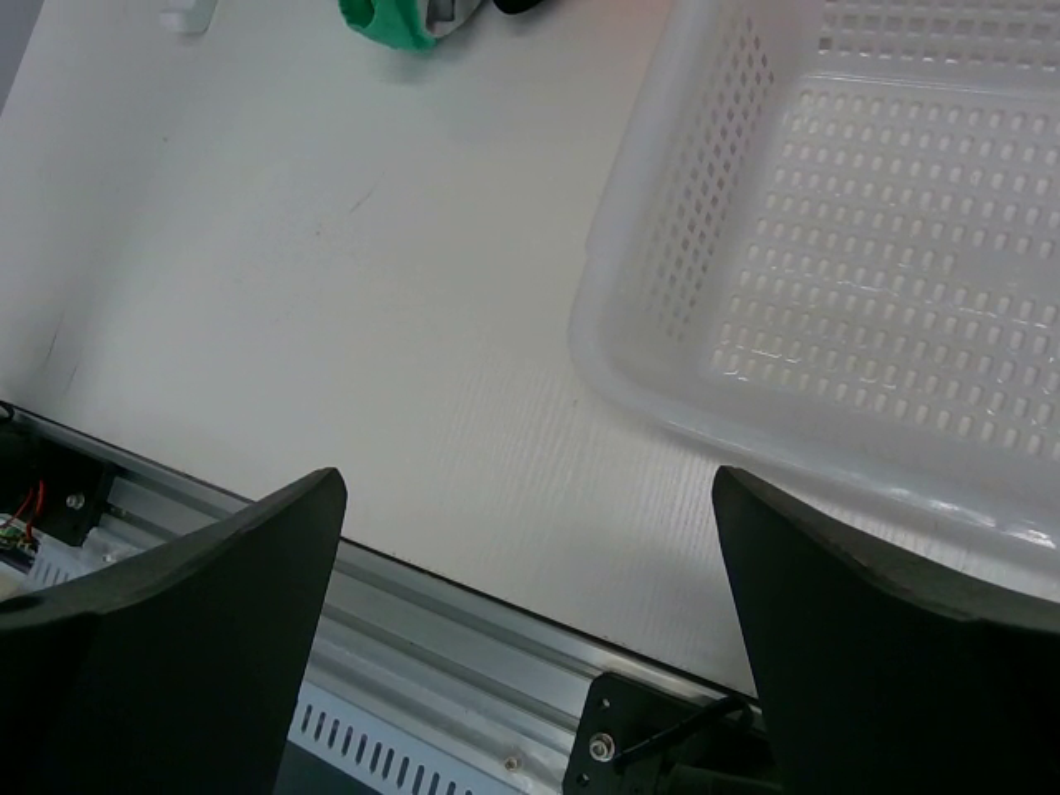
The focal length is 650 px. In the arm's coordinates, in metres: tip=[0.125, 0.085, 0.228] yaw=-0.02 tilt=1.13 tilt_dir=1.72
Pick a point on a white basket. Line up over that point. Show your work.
White basket: pixel (862, 249)
Spot straight below the gripper: (672, 518)
Error right in the image ≈ 0.109 m
Error up in the image ≈ 0.141 m
Image right, in the arm's axes = (cos(yaw), sin(yaw)) = (cos(-0.02), sin(-0.02)) = (1.000, -0.020)
Image up, in the arm's axes = (-sin(yaw), cos(yaw)) = (0.020, 1.000)
Move = error right · image right + error up · image up = 0.109 · (1.000, -0.020) + 0.141 · (0.020, 1.000) = (0.112, 0.139) m
New position = tip + move = (0.125, 0.085) + (0.112, 0.139) = (0.237, 0.224) m
Length of the move = √(0.112² + 0.139²) = 0.179 m
Lined up before the move (within 0.02 m)? 0.179 ≥ 0.02, so no
